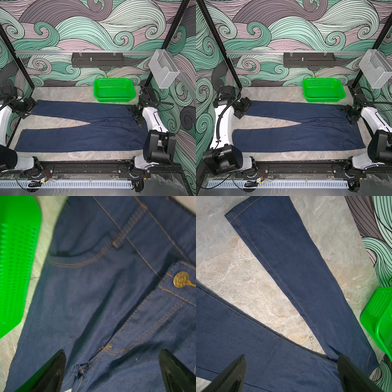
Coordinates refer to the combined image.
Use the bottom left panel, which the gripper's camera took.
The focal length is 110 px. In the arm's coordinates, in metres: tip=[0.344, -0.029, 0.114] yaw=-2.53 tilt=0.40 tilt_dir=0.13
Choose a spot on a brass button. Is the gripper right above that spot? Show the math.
Brass button: pixel (180, 279)
Where the gripper would land: (132, 307)
Gap right in the picture ≈ 0.065 m
Gap up in the picture ≈ 0.049 m
Picture right, in the arm's axes = (cos(yaw), sin(yaw)) = (cos(-2.53), sin(-2.53)) = (-0.819, -0.574)
Picture up, in the arm's axes = (-sin(yaw), cos(yaw)) = (0.574, -0.819)
Move = gap right × picture right + gap up × picture up = 0.065 × (-0.819, -0.574) + 0.049 × (0.574, -0.819) = (-0.025, -0.077) m
Target = tip + move = (0.344, -0.029) + (-0.025, -0.077) = (0.319, -0.106) m
Length of the move = √((-0.025)² + (-0.077)²) = 0.081 m
Lined up (within 0.02 m)? 0.081 ≥ 0.02, so no
